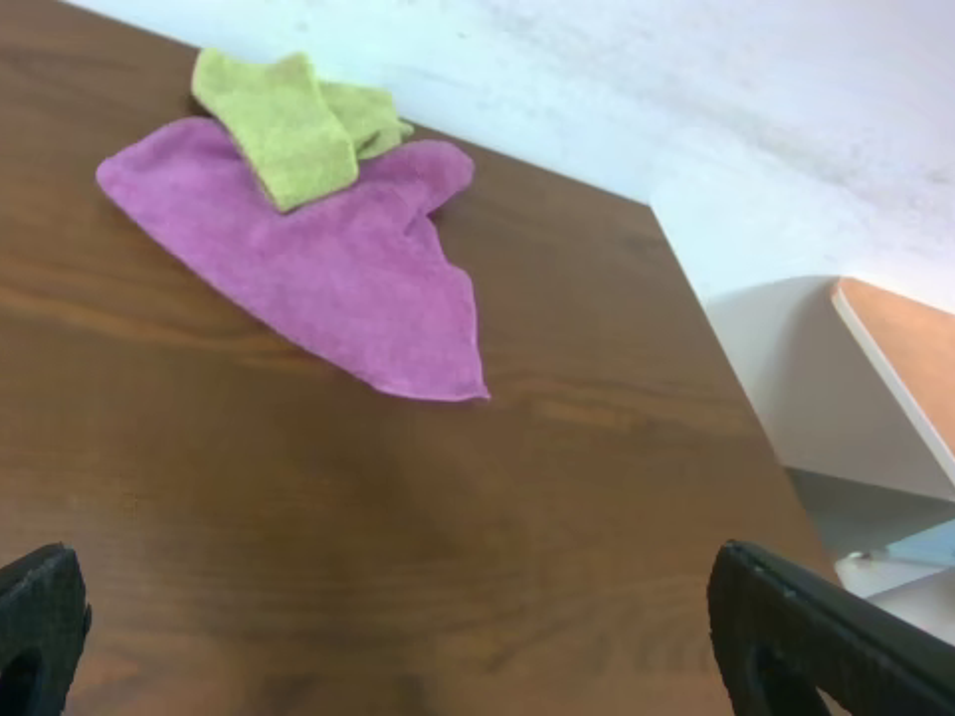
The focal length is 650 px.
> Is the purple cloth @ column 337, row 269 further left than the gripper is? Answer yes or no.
yes
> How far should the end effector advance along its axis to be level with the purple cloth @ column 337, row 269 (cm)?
38.8
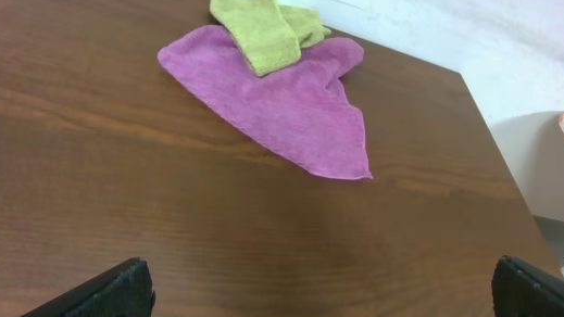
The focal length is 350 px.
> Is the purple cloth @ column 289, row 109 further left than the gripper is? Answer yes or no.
yes
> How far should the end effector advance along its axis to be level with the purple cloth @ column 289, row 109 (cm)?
38.9
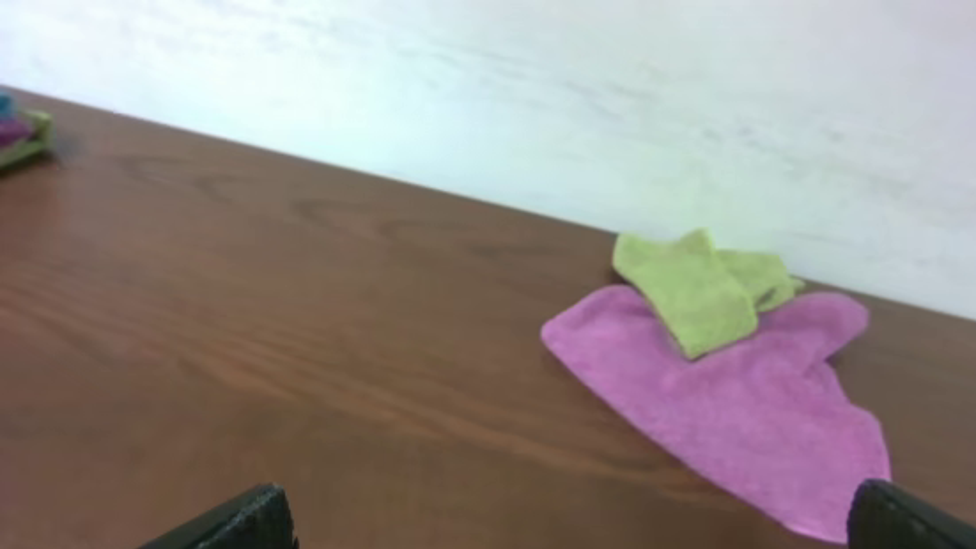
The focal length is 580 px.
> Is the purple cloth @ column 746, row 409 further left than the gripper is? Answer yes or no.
no
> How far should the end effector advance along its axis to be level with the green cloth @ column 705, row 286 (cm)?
40.9
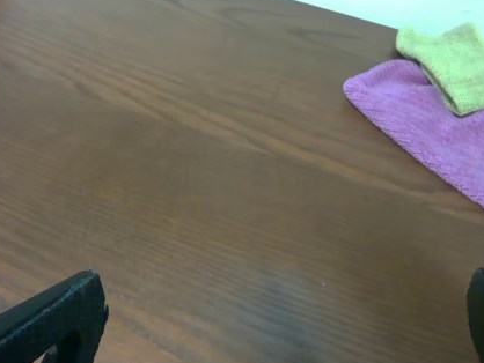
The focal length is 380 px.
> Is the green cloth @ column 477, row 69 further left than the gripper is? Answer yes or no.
no
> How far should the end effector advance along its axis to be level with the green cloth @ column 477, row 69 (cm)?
33.4
